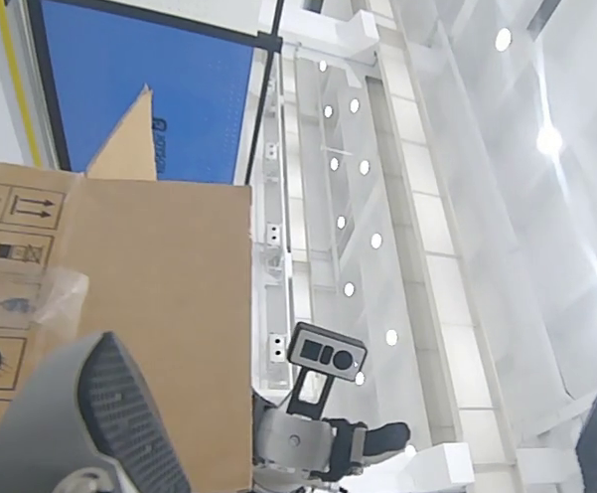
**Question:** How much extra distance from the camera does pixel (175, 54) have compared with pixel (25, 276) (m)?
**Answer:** 2.23

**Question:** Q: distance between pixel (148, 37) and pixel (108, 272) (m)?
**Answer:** 2.44

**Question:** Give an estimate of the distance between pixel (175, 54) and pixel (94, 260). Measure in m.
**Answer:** 2.44

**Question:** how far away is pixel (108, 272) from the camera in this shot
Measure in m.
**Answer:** 0.32

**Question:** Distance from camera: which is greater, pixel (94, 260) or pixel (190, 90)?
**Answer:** pixel (190, 90)

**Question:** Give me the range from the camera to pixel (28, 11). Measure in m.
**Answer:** 2.39

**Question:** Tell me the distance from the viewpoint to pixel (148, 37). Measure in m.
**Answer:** 2.49

